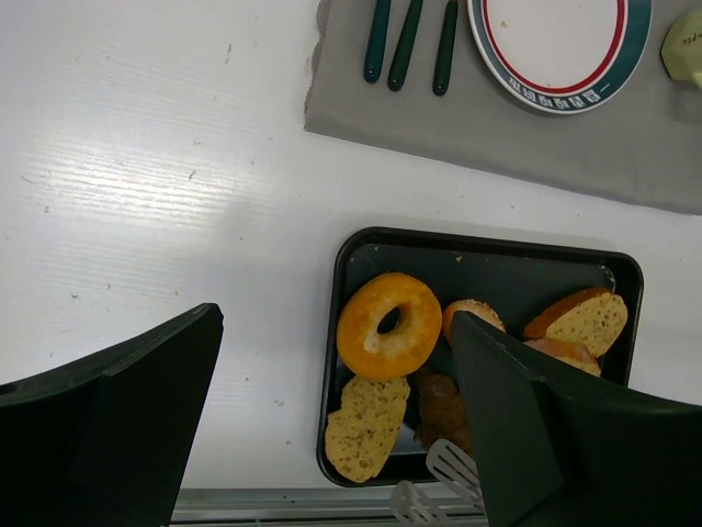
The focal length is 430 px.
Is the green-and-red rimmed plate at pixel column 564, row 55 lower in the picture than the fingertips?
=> No.
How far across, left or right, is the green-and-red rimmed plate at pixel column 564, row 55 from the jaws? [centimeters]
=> Right 20.9 cm.
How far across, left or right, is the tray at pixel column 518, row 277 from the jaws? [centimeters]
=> Right 17.5 cm.
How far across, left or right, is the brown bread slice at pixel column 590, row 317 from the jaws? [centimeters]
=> Right 25.3 cm.
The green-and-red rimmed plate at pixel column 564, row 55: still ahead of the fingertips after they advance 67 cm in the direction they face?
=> No.
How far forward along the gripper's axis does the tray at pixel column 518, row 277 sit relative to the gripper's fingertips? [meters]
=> Approx. 0.191 m.
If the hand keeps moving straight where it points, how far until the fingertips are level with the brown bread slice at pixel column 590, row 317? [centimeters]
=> Approx. 16.1 cm.
